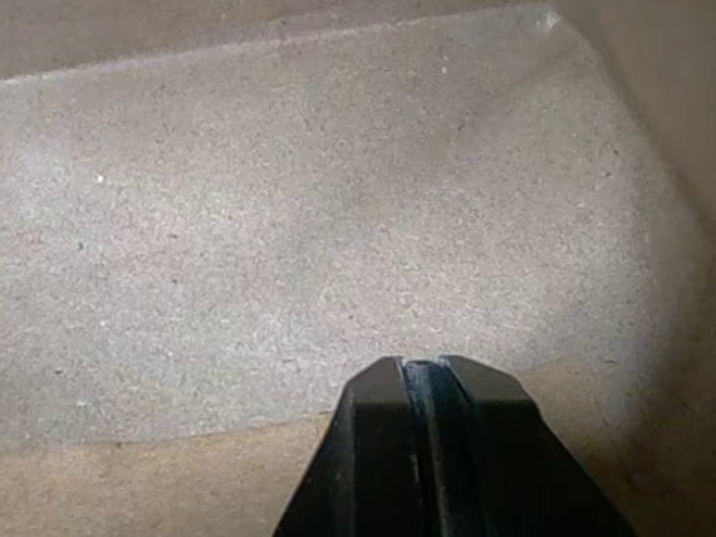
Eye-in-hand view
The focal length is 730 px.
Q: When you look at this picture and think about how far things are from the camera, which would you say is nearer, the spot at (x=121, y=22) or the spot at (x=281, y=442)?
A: The spot at (x=281, y=442)
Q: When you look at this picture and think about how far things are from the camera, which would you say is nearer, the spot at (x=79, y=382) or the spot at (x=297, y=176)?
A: The spot at (x=79, y=382)
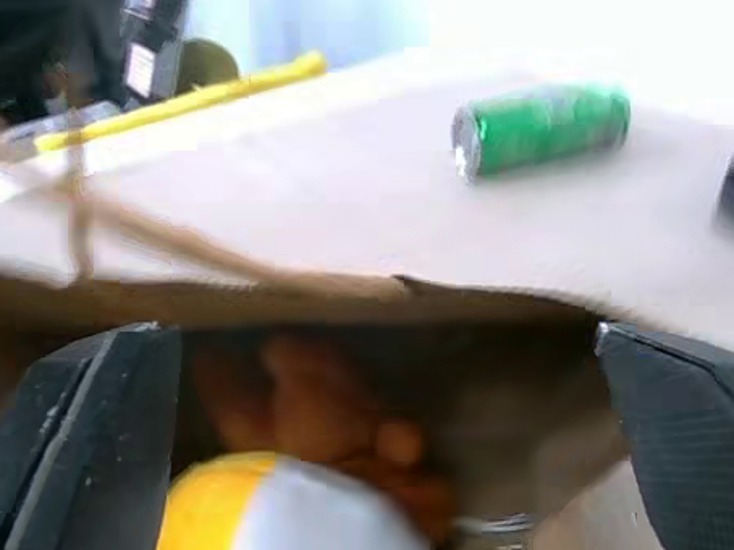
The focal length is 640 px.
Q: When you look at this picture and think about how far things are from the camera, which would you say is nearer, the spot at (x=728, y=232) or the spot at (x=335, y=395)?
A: The spot at (x=335, y=395)
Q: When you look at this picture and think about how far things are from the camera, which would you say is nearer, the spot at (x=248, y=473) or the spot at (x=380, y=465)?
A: The spot at (x=248, y=473)
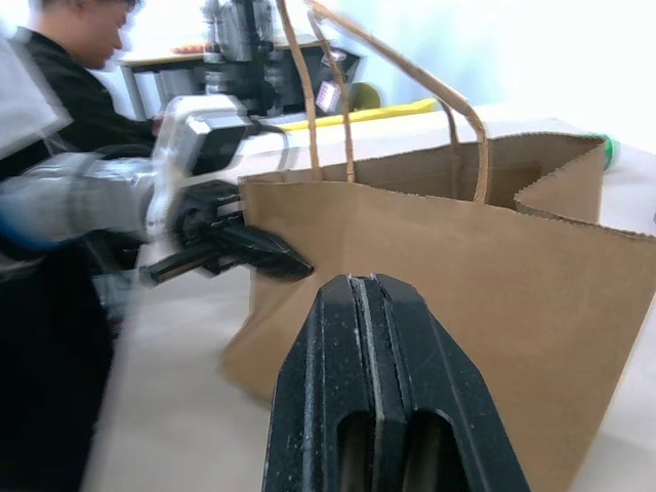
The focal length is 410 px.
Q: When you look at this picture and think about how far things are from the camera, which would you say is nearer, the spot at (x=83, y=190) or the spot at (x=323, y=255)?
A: The spot at (x=323, y=255)
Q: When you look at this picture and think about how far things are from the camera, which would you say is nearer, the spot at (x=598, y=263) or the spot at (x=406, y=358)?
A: The spot at (x=406, y=358)
